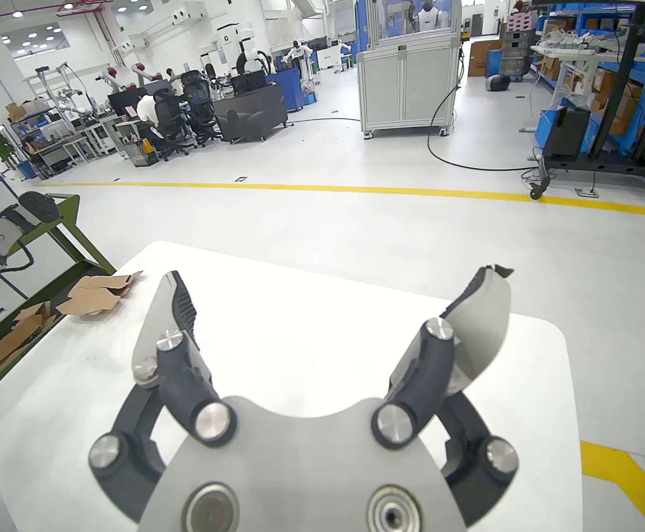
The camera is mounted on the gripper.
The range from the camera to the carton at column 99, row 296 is 2ft.
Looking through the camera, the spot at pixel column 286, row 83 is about 12ft away.
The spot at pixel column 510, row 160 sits 7ft from the camera.
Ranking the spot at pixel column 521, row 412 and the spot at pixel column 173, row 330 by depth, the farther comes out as the spot at pixel column 521, row 412.
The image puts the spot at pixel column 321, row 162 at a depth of 9ft.
